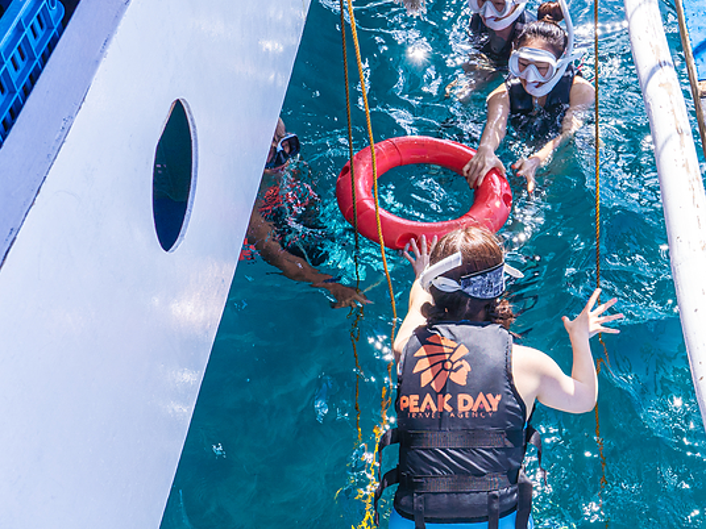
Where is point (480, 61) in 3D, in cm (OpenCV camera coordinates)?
(88, -141, 569)

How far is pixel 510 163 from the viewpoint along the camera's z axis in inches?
208

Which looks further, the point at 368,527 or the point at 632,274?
the point at 632,274

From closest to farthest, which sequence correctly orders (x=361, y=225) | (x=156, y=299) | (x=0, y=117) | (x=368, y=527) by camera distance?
(x=0, y=117), (x=156, y=299), (x=368, y=527), (x=361, y=225)

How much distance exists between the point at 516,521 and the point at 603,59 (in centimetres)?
398

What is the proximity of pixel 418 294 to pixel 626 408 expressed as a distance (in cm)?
143

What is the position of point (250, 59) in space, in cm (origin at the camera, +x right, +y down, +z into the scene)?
(-48, -97, 404)

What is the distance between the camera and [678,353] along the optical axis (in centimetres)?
442

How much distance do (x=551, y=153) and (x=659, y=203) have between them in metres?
0.79

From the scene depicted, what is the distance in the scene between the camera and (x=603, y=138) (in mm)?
5462

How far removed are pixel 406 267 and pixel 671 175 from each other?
78.1 inches

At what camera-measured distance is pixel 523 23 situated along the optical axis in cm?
523

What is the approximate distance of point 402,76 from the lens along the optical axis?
6016mm

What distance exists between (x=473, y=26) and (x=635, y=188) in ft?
5.06

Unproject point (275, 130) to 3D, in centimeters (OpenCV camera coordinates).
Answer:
(-41, -73, 461)

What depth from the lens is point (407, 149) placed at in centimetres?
512

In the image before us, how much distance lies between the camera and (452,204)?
5226 millimetres

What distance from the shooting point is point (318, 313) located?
4.79 m

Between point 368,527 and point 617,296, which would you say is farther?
point 617,296

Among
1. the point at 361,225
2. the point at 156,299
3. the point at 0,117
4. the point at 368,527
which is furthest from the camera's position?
the point at 361,225

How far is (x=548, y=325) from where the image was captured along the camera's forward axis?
469 centimetres

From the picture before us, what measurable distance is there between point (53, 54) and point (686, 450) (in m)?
3.32
